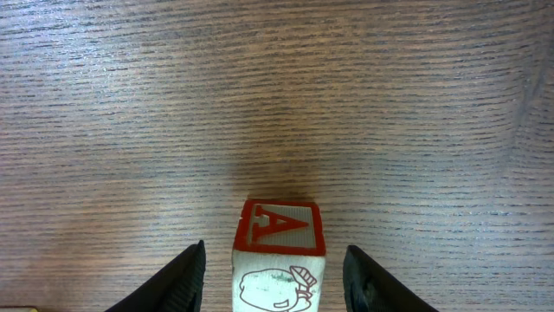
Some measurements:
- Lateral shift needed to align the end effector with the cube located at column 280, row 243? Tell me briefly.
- Around 0.2cm right.
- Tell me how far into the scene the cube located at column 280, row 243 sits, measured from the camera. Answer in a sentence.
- I'd say 8.7cm.
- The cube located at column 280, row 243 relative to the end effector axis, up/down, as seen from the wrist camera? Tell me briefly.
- 1.0cm up in the wrist view.
